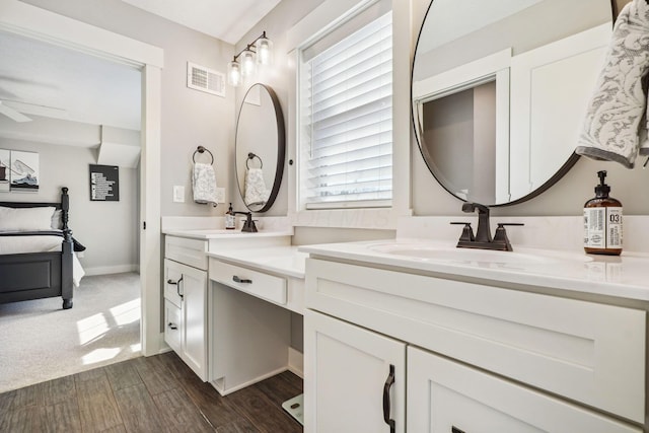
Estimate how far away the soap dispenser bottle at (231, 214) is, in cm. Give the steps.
Edges: (230, 203), (230, 229)
Physical span ≈ 20.3 cm
Apparent span = 229 − 203 = 26 px
Focal length ≈ 320 px
Depth = focal length × physical span / apparent span = 320 × 20.3 / 26 = 249.8 cm
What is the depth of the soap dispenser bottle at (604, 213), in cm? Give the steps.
Edges: (602, 170), (602, 254)
Physical span ≈ 22.0 cm
Apparent span = 254 − 170 = 84 px
Depth = focal length × physical span / apparent span = 320 × 22.0 / 84 = 83.8 cm
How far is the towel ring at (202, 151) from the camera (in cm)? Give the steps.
Edges: (192, 157), (214, 157)
Physical span ≈ 17.4 cm
Apparent span = 214 − 192 = 22 px
Depth = focal length × physical span / apparent span = 320 × 17.4 / 22 = 253.1 cm
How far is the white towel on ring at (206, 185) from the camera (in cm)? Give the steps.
Edges: (203, 163), (205, 203)
Physical span ≈ 31.3 cm
Apparent span = √((205 − 203)² + (203 − 163)²) = 40 px
Depth = focal length × physical span / apparent span = 320 × 31.3 / 40 = 250.4 cm
